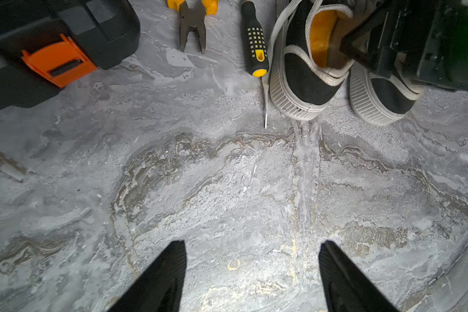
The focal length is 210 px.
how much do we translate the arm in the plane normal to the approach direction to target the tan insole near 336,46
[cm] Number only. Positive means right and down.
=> 10.7, -6.3
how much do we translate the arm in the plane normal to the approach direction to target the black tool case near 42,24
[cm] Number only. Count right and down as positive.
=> -15.3, -8.7
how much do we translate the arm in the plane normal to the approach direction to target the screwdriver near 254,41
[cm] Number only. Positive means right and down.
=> 0.0, -7.0
